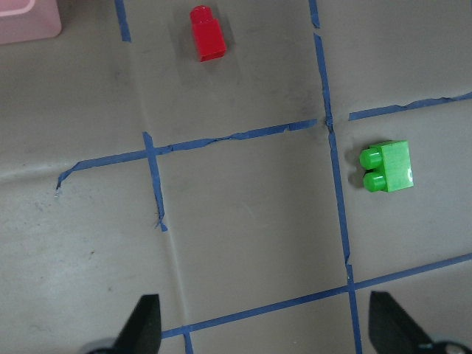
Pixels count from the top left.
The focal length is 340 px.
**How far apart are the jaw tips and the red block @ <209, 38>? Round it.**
The fingertips are 13 inches from the red block @ <209, 38>.

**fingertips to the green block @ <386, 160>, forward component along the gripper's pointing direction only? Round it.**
11 inches.

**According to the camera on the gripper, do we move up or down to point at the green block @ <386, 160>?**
Go up.

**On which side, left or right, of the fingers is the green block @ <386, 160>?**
Hmm, right.

